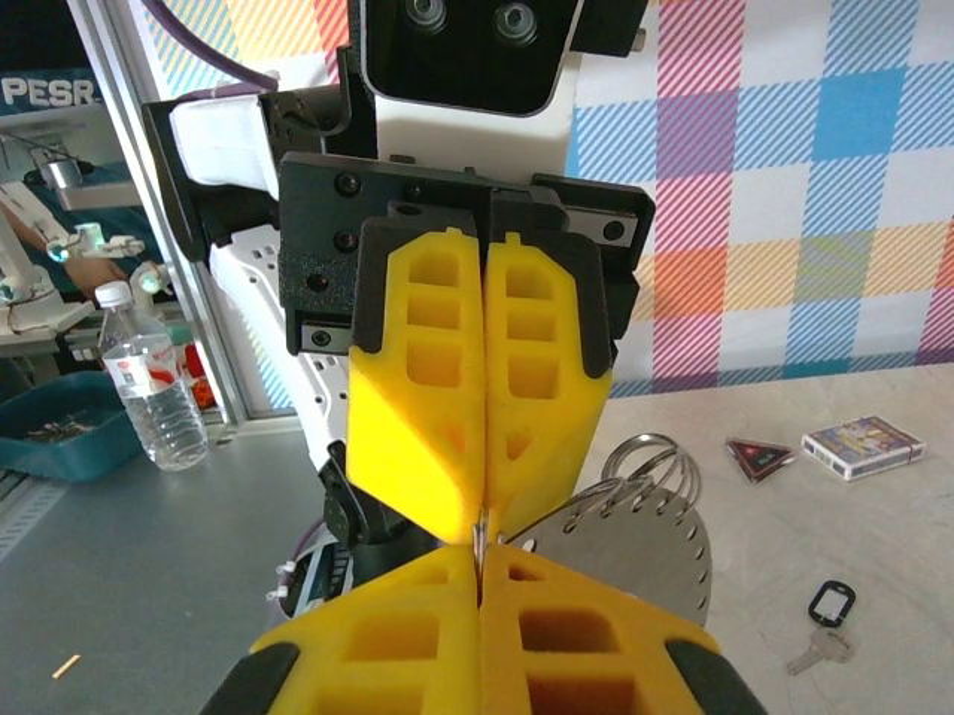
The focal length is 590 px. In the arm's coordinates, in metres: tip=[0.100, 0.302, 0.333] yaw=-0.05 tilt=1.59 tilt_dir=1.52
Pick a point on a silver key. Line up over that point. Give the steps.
Silver key: pixel (829, 647)
Going straight down, the gripper lands: below the picture
Gap right in the picture ≈ 0.220 m
Gap up in the picture ≈ 0.216 m
Picture right, in the arm's axes = (cos(yaw), sin(yaw)) = (cos(-0.05), sin(-0.05)) = (0.999, -0.050)
Picture up, in the arm's axes = (-sin(yaw), cos(yaw)) = (0.050, 0.999)
Move = gap right * picture right + gap up * picture up = 0.220 * (0.999, -0.050) + 0.216 * (0.050, 0.999) = (0.231, 0.205) m
Target = tip + move = (0.100, 0.302) + (0.231, 0.205) = (0.331, 0.507) m
Length of the move = sqrt(0.231^2 + 0.205^2) = 0.309 m
Lined up before moving (within 0.02 m)? 0.309 >= 0.02, so no
